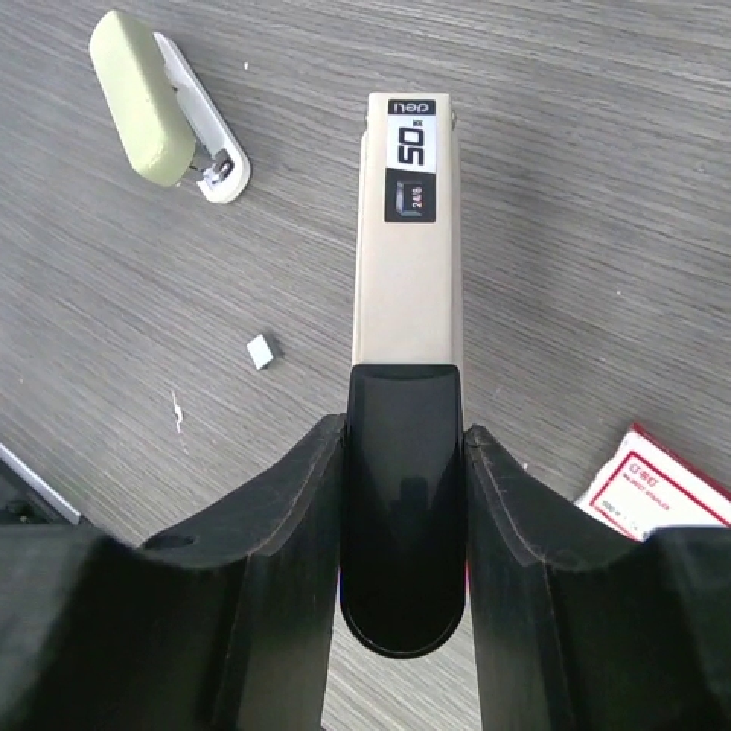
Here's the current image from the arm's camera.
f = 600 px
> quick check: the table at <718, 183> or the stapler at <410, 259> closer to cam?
The stapler.
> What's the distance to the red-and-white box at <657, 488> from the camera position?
Around 8.3in.
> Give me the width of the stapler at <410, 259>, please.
Around 1.0in.
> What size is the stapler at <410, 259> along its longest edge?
Around 5.6in.
